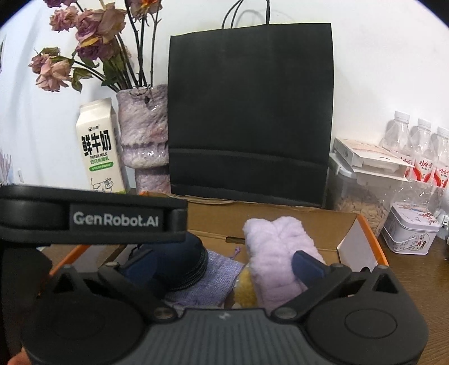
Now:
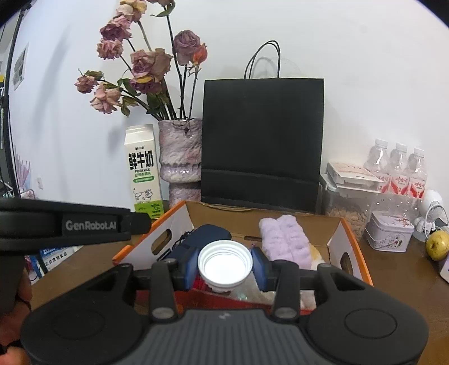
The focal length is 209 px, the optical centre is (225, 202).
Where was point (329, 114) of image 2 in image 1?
[335, 77]
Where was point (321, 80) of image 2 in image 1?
[328, 25]
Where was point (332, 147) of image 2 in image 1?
[341, 119]
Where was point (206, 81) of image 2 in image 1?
[172, 37]
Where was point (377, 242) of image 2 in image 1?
[398, 243]
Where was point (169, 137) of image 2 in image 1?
[127, 111]
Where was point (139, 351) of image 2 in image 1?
on the gripper
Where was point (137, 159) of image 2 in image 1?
[92, 142]
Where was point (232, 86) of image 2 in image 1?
[205, 38]
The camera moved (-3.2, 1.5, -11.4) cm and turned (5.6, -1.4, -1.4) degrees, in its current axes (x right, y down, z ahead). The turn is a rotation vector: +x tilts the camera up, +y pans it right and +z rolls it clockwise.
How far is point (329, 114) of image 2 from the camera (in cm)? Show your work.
Same point in image 1: (335, 77)
Lens distortion: too large to triangulate
Depth ~ 42.1 cm
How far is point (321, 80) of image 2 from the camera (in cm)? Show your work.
Same point in image 1: (328, 25)
Lens distortion: too large to triangulate
Depth ~ 29.5 cm
